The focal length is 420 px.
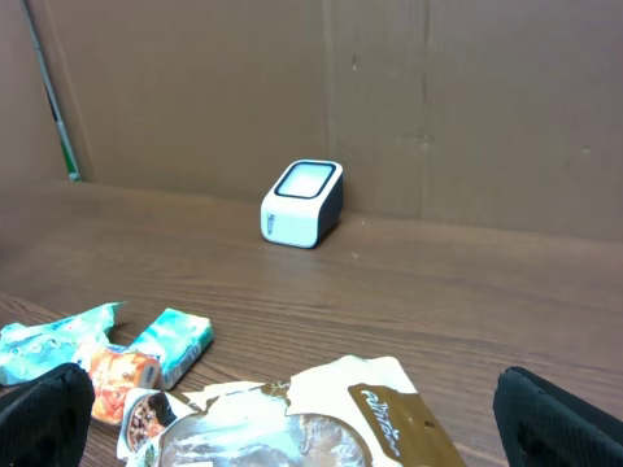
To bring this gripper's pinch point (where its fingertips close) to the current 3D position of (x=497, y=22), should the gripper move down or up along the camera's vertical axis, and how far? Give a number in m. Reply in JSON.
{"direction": "up", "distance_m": 0.284}

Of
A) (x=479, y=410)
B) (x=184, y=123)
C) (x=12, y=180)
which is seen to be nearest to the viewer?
(x=479, y=410)

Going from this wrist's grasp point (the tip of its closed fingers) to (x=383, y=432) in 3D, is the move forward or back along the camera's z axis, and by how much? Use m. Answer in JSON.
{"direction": "forward", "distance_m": 0.176}

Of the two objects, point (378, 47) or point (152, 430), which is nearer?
point (152, 430)

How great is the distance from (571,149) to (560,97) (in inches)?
2.56

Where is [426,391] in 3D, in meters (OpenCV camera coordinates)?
(0.091, 0.125, 0.336)

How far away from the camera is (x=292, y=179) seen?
0.609 metres

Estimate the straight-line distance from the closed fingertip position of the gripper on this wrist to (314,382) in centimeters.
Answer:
23.2

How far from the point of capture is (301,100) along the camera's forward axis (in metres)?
0.650

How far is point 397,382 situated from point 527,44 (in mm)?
417

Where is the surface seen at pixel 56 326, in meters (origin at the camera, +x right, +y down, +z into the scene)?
(-0.244, 0.089, 0.393)

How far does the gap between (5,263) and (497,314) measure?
655 millimetres

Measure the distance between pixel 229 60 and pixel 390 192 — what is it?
33.7cm

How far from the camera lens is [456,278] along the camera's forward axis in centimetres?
48.2

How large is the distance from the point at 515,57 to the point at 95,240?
63.9 centimetres

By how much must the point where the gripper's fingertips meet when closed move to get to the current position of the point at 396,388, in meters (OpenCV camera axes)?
(0.069, 0.085, 0.233)

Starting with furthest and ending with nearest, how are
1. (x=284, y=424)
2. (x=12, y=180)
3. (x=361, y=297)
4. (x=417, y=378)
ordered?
(x=12, y=180) > (x=361, y=297) > (x=417, y=378) > (x=284, y=424)

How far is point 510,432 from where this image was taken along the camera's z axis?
0.090m

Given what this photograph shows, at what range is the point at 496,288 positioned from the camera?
461 mm

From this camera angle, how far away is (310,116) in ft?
2.145

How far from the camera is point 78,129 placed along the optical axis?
923 mm

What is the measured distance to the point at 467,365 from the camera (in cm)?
35.9

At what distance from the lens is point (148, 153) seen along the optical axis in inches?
33.46

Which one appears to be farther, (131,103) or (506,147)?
(131,103)

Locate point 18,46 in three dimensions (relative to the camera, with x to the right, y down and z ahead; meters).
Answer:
(-0.665, -0.426, 0.922)

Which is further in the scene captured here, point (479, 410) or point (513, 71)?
point (513, 71)

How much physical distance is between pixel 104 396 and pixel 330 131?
47.9 centimetres
